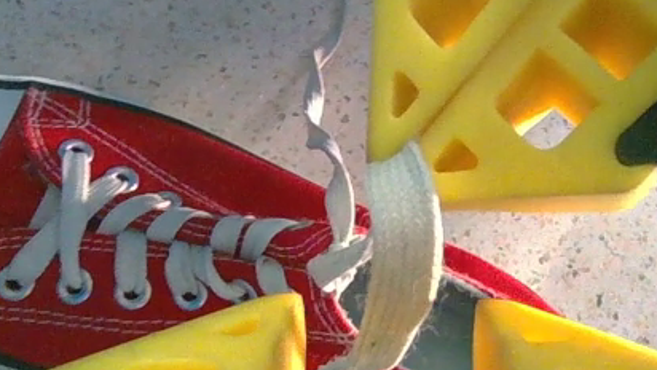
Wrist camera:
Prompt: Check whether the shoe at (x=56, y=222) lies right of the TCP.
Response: No.

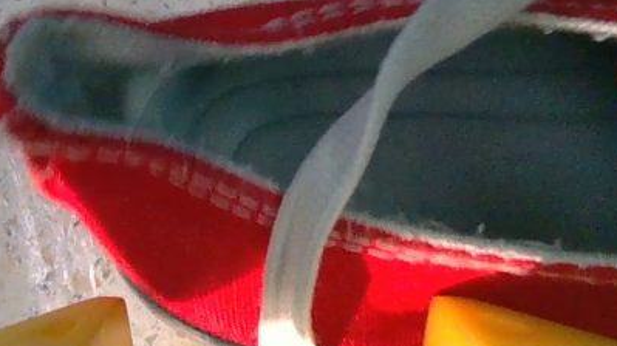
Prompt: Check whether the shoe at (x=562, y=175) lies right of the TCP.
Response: Yes.

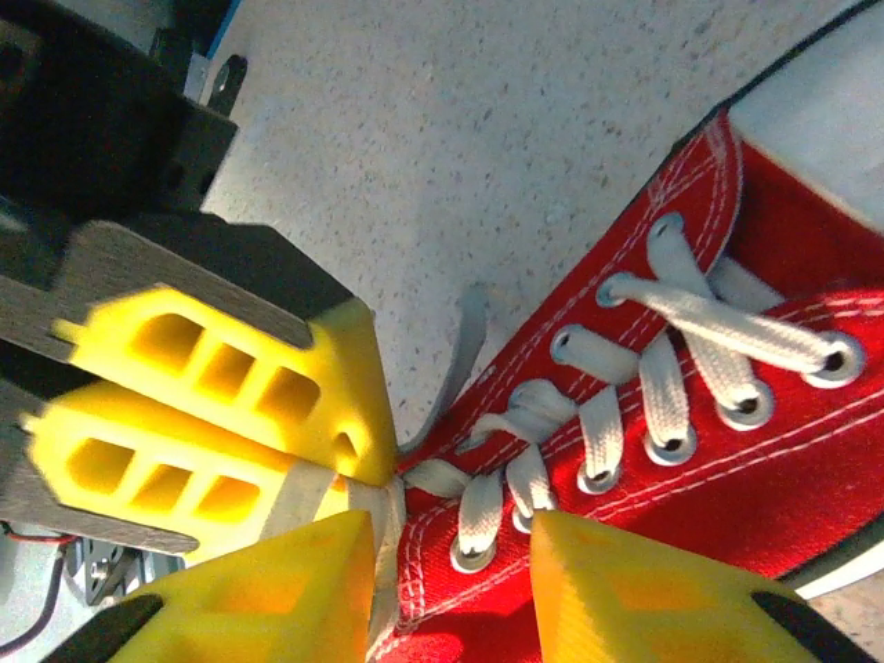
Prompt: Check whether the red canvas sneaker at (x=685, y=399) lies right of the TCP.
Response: Yes.

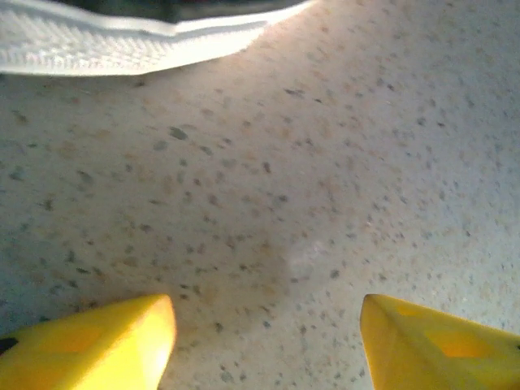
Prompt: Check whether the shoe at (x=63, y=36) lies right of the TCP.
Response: No.

